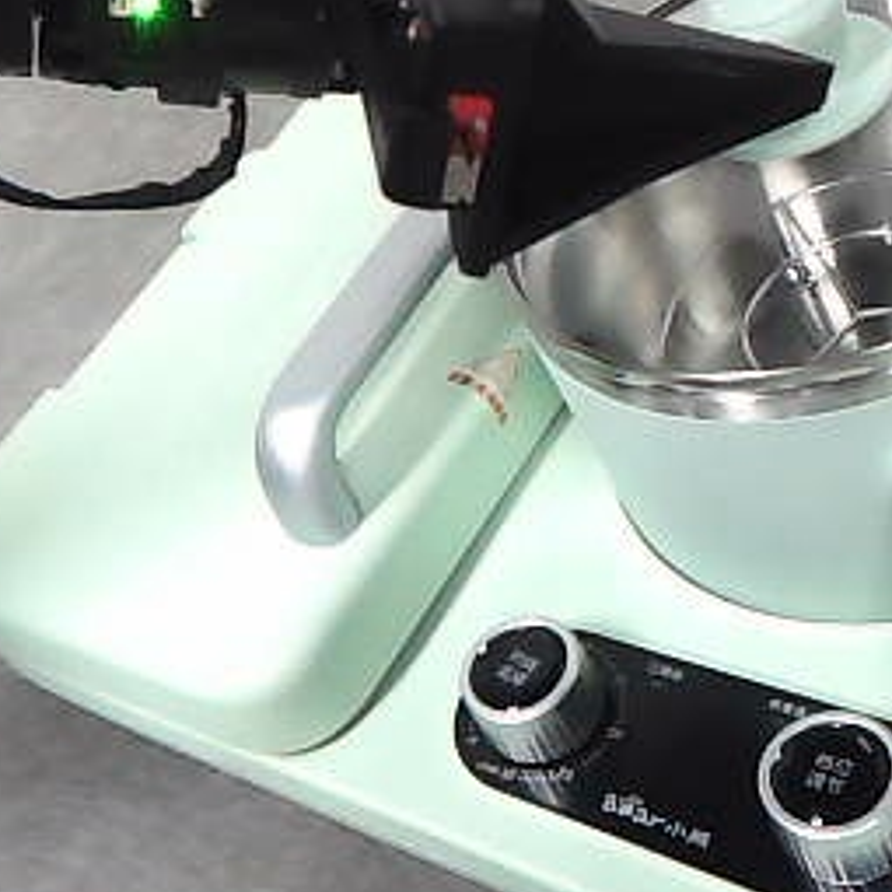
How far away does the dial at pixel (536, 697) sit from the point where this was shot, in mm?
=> Estimated at 390 millimetres.
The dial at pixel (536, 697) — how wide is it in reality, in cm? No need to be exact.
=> About 4 centimetres.
